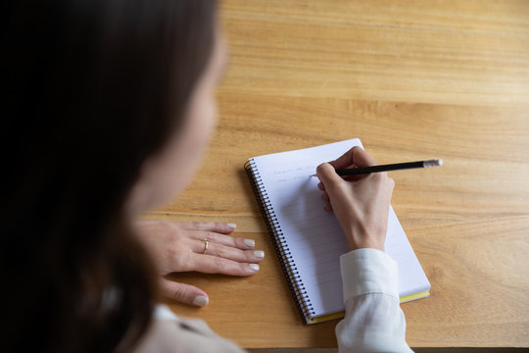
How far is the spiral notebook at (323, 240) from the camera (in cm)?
83.4
